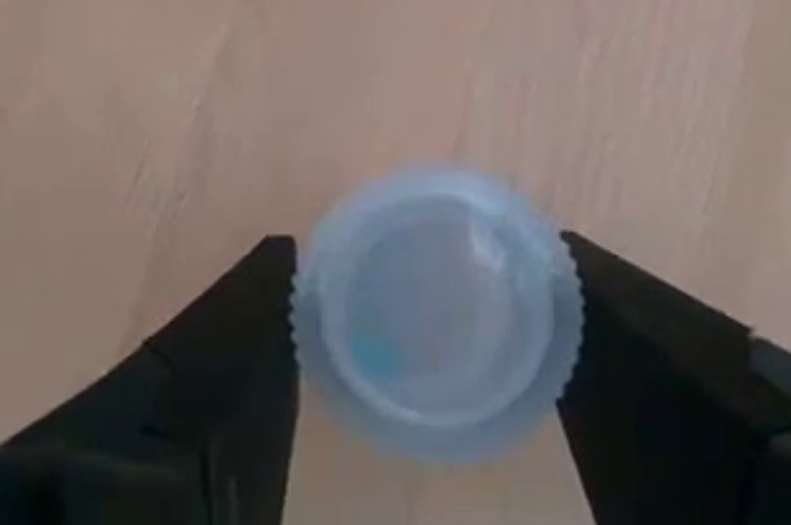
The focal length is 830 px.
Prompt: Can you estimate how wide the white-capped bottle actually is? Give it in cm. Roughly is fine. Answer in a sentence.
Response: Measured across, the white-capped bottle comes to 3cm.

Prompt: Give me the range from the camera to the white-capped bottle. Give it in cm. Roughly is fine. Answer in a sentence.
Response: The estimated depth of the white-capped bottle from the camera is 9cm.

